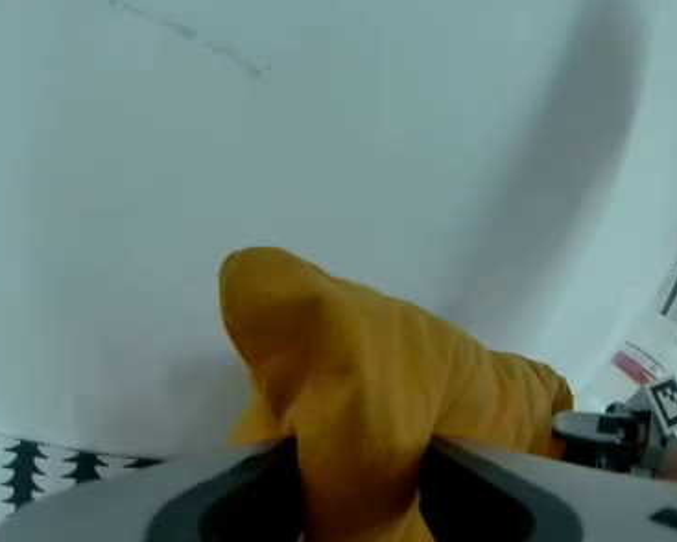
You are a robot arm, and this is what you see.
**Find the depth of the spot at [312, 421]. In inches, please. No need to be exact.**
3 in

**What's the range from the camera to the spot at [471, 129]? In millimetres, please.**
207 mm

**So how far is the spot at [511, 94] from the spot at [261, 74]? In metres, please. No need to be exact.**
0.21 m

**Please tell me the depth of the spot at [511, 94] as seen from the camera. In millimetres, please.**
204 mm

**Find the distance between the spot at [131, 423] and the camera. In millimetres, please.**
208 mm

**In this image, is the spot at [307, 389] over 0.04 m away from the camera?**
yes

